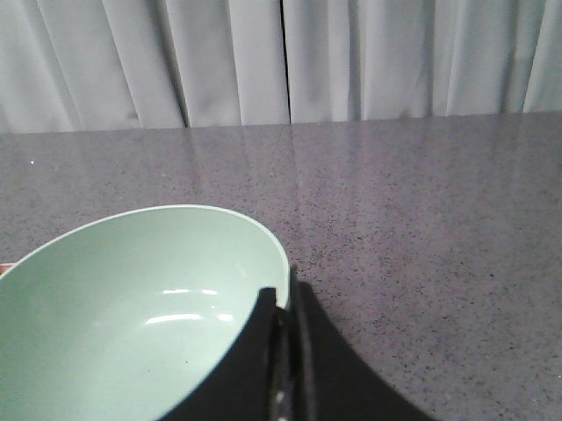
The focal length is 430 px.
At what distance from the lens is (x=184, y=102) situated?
0.791 metres

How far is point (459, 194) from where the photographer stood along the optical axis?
517 mm

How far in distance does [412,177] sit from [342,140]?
6.18 inches

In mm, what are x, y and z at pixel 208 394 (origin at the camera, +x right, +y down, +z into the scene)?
(-11, 30, 68)

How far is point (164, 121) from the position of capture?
798 millimetres

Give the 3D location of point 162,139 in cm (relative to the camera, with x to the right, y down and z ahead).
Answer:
(-19.8, -10.4, 74.5)

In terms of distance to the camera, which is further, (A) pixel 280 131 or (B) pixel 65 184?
(A) pixel 280 131

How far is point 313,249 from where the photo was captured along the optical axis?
1.462 ft

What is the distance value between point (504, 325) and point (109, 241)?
0.319 metres

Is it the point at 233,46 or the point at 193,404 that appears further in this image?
the point at 233,46

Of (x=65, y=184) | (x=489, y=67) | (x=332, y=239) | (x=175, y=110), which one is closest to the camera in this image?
(x=332, y=239)

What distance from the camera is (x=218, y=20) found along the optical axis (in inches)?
27.51

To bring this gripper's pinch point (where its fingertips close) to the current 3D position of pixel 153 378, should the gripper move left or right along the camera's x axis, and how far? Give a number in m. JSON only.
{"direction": "left", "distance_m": 0.094}

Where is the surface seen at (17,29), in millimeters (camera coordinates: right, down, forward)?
(-443, -290, 739)

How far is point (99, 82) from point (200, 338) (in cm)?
59.5

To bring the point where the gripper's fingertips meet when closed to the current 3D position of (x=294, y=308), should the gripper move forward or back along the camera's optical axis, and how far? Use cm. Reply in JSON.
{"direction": "back", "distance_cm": 1.8}

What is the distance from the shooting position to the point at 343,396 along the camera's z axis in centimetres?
6.6

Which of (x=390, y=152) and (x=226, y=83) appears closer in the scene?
(x=390, y=152)

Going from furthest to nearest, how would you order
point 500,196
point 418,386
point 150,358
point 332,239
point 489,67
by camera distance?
1. point 489,67
2. point 500,196
3. point 332,239
4. point 150,358
5. point 418,386

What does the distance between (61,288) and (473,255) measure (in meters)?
0.362

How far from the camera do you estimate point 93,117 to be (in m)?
0.810

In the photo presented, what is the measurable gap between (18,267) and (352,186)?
1.239ft

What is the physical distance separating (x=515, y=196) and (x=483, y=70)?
27.9 cm

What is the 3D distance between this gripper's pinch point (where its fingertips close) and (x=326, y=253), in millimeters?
326

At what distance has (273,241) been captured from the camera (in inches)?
11.67

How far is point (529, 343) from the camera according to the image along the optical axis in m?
0.327

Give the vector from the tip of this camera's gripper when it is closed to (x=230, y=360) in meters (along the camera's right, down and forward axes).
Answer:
(-0.012, -0.003, -0.038)
